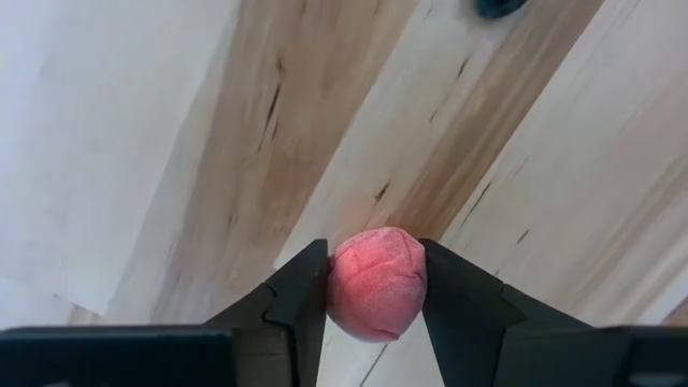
1. how far is it the spot at (229, 220) to the small pink-red ball at (375, 282)
In centimetres, please. A rough figure will do.
5
2. how far is it the spot at (504, 223) to the spot at (385, 25)
In centimetres, please. A rough figure will do.
7
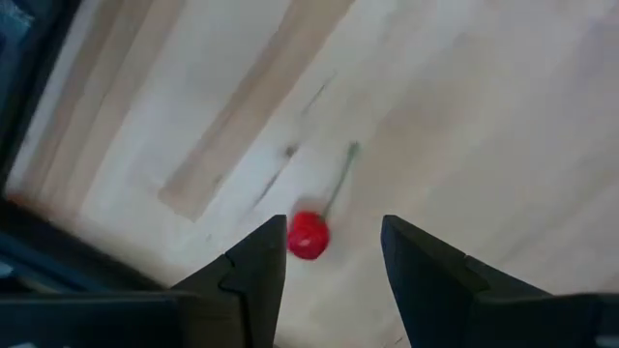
3. how far is it the red cherry at (308, 235) to the spot at (491, 281)
In centimetres, please. A rough figure will do.
10
4. how far is it the spot at (186, 79) to the spot at (520, 226)
In centimetres, please. A rough figure will do.
19
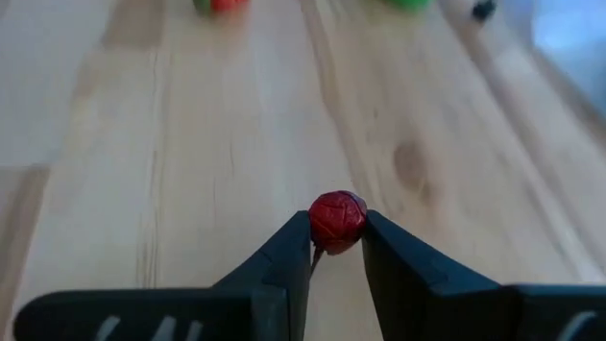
5. how far is it the small red berry at (335, 218) to the spot at (329, 324)
In centimetres, please. A rough figure will do.
4
6. how far is it the spot at (318, 64) to the spot at (385, 253)
In centimetres, please. A rough figure will do.
13
